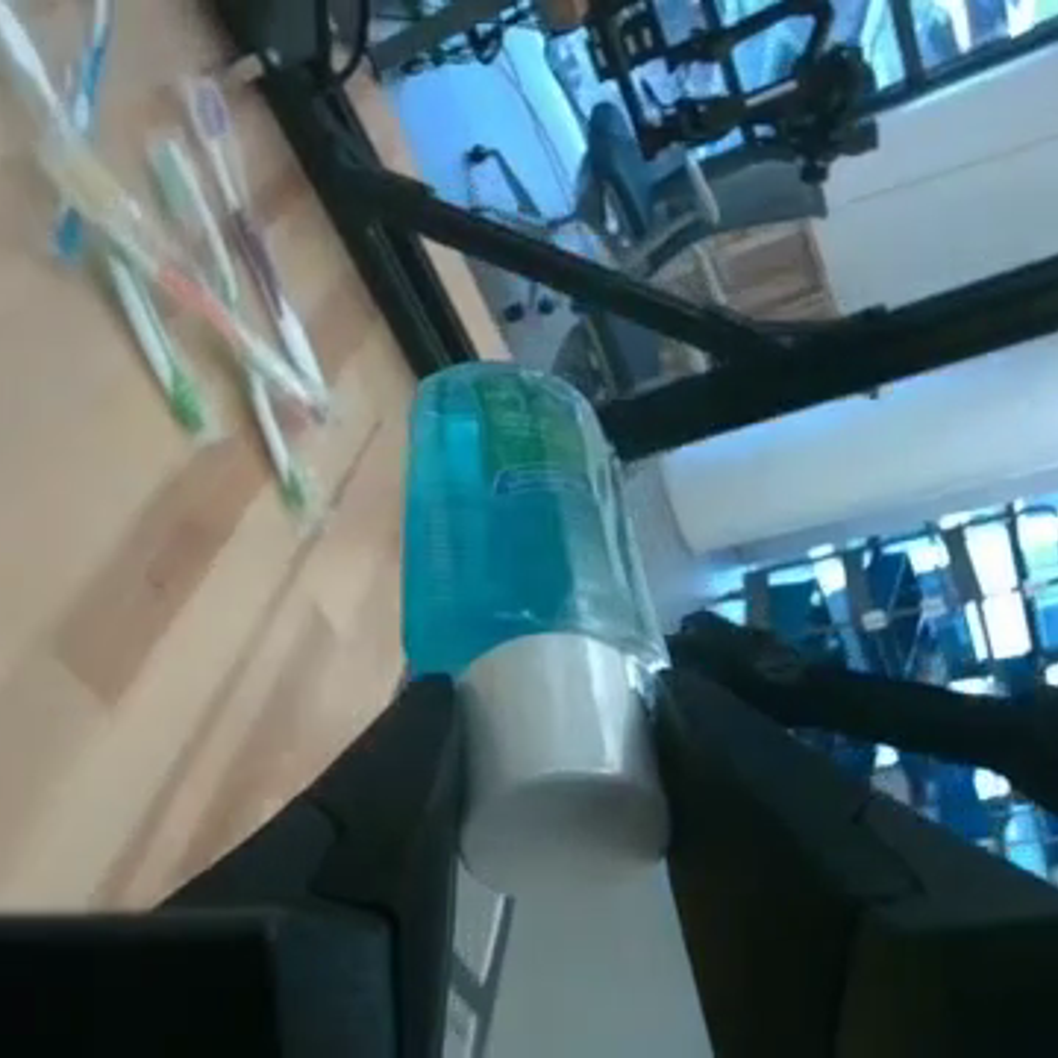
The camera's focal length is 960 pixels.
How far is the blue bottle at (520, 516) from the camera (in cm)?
13.2
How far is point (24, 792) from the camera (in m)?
0.311
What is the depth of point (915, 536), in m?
4.886
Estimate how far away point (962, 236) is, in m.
4.113
